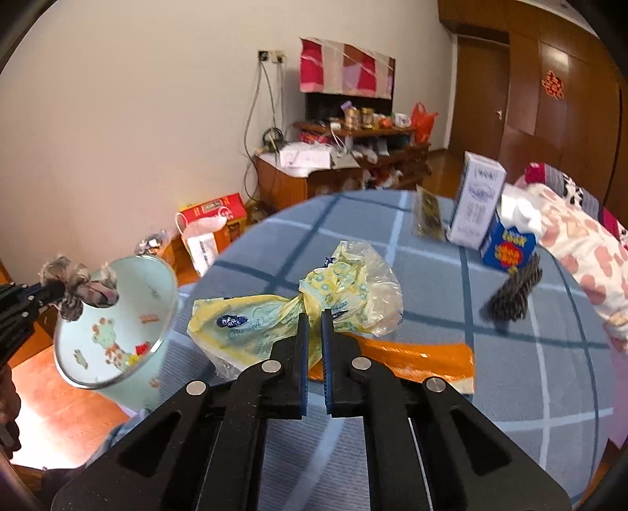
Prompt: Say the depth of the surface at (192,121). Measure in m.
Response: 1.05 m

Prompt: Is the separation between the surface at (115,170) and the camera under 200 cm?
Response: Yes

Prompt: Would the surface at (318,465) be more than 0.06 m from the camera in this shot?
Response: Yes

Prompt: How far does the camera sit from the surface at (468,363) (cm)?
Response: 16 cm

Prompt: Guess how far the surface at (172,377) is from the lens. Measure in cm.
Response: 17 cm

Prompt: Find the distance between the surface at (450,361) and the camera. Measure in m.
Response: 0.17 m

